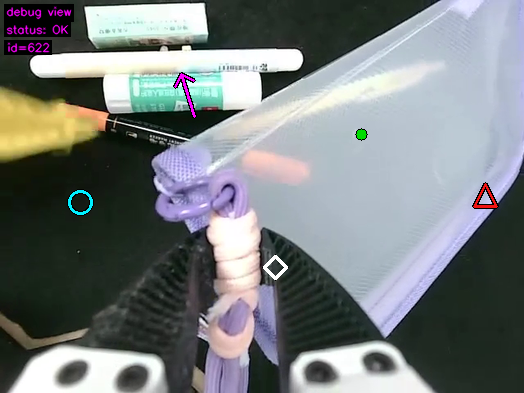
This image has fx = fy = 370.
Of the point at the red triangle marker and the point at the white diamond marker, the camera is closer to the point at the white diamond marker.
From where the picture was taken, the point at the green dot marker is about 207 millimetres away.
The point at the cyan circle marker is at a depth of 211 millimetres.
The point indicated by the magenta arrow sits 204 millimetres from the camera.
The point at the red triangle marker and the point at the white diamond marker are 194 millimetres apart.
